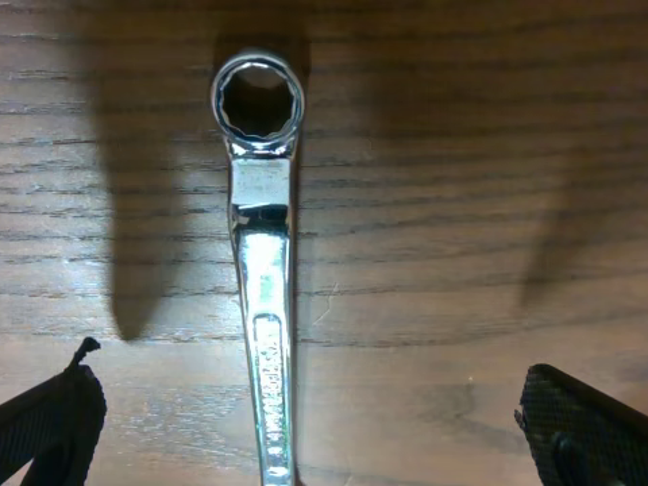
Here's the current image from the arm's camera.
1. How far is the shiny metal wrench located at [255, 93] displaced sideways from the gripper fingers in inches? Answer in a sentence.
It comes to 0.3 in to the left.
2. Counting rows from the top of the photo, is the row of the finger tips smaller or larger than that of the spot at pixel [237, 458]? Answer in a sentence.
The row number is smaller for the finger tips.
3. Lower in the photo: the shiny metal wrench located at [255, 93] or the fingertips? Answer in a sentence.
In the photo, the fingertips appear lower than the shiny metal wrench located at [255, 93].
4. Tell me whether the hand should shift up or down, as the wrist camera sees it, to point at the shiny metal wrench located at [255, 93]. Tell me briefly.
Direction: up.
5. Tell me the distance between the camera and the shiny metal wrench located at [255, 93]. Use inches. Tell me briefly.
Approximately 2.9 in.
